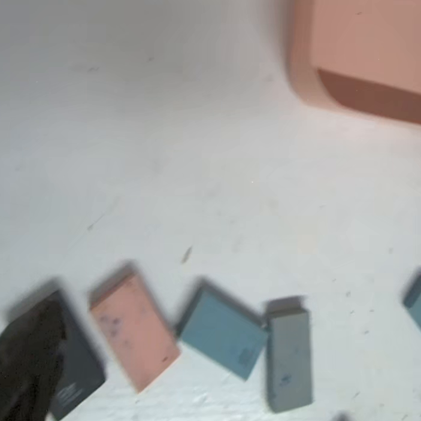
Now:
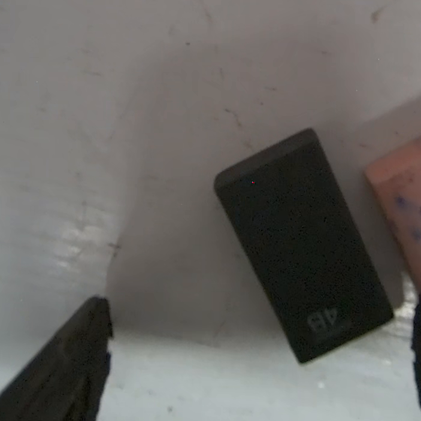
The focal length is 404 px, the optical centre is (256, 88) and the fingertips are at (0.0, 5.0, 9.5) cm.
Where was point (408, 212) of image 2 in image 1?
[107, 323]
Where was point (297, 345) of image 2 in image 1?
[55, 411]
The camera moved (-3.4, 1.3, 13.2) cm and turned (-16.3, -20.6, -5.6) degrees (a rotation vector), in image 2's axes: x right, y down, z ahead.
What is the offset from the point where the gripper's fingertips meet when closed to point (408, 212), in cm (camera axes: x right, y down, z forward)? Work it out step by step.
Same point in image 1: (107, 323)
Lens distortion: small
Corrected for the turn = (107, 323) rotated by (16.3, 20.6, 5.6) degrees = (253, 171)
Shift in x = 253 - 408 = -155 px
Pixels from centre = 253 - 256 = -3 px
Depth = (focal length * move right - pixels from centre * move ahead) / shift = (404 * (-3.4) - (-3) * 13.2) / (-155) = (-1373.6 - (-39.6)) / (-155) = -1334 / (-155) = 8.6 cm
Right of the camera = (x - centre x) * depth / focal length = (408 - 256) * 8.6 / 404 = 3.2 cm
Down from the camera = (y - centre y) * depth / focal length = (212 - 88) * 8.6 / 404 = 2.6 cm
From the fingertips = (right, down, depth) - fingertips = (3.2, 2.6, 8.6) - (0.0, 5.0, 9.5) = (3.2, -2.4, -0.9) cm
Between the fingers? no
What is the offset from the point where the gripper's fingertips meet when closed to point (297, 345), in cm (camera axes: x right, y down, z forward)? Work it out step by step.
Same point in image 1: (55, 411)
Lens distortion: small, but non-square pixels can throw off triangulation
Estimated depth: about 9.0 cm
Right of the camera: about 0.9 cm
Down from the camera: about 5.4 cm
From the fingertips = (right, down, depth) - fingertips = (0.9, 5.4, 9.0) - (0.0, 5.0, 9.5) = (0.9, 0.4, -0.5) cm
Between the fingers? yes
